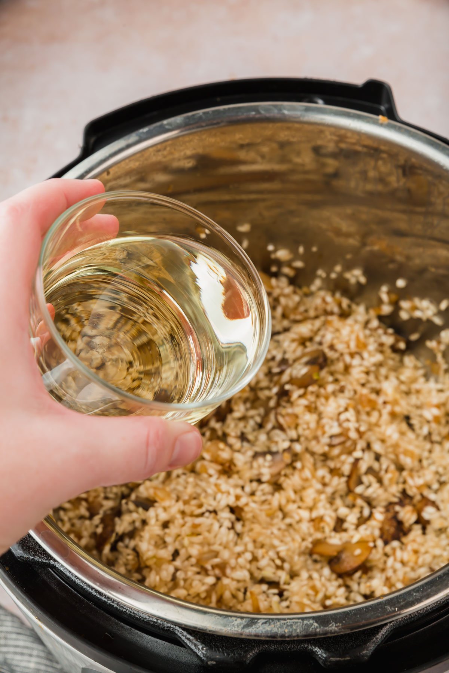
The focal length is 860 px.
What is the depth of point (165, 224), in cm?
30.5
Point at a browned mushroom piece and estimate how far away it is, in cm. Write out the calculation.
Location: (343, 555)
Opposite edges: (311, 552), (367, 556)
Size in pixels = sqrt((367 - 311)^2 + (556 - 552)^2) = 56 px
Physical size ≈ 2.5 cm
Distance from the camera = focal length * physical size / size in pixels = 860 * 2.5 / 56 = 38.4 cm
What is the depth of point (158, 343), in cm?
29.4
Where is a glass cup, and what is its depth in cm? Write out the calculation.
Location: (145, 310)
Opposite edges: (40, 260), (260, 363)
Size in pixels = sqrt((260 - 40)^2 + (363 - 260)^2) = 243 px
Physical size ≈ 8.2 cm
Distance from the camera = focal length * physical size / size in pixels = 860 * 8.2 / 243 = 29.0 cm
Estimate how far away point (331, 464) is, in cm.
41.0
